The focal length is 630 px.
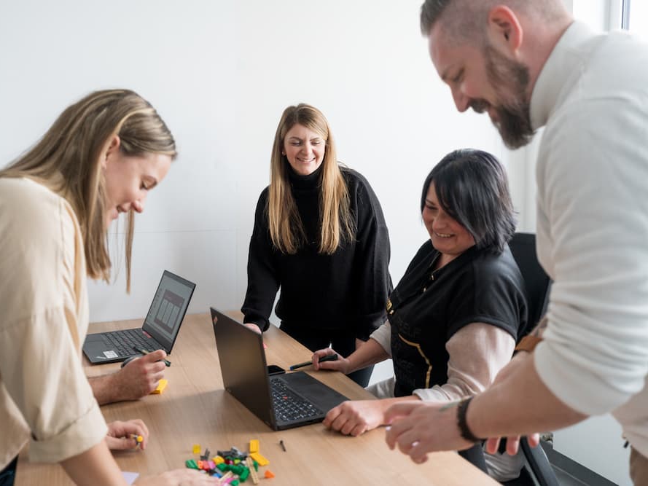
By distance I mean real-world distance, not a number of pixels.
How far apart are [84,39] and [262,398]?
175 centimetres

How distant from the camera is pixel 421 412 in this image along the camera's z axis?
1.00 m

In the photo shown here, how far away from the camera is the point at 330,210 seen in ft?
8.09

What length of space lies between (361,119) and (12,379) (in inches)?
90.3

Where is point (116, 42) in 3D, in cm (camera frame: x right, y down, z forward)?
(-84, -81, 255)

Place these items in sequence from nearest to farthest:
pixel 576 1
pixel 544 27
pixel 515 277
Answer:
pixel 544 27
pixel 515 277
pixel 576 1

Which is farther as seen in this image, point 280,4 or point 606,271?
point 280,4

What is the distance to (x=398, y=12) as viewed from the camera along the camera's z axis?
300 centimetres

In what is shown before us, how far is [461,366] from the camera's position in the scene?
1.56 m

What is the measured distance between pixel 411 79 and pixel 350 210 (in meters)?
0.91

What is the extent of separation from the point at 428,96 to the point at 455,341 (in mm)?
1833

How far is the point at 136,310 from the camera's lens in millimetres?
2697

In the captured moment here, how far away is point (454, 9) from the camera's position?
3.13 ft

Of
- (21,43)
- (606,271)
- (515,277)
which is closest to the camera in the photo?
(606,271)

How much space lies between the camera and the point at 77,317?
105 centimetres

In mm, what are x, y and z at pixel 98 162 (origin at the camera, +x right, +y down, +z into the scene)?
(-401, -144, 1117)

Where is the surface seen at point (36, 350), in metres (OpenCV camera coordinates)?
(-0.42, 0.16, 0.92)

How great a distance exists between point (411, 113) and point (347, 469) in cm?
217

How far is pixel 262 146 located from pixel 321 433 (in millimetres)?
1649

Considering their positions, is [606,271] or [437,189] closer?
[606,271]

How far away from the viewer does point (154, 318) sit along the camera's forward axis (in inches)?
88.9

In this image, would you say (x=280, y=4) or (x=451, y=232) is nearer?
(x=451, y=232)

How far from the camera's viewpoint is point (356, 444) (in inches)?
54.8
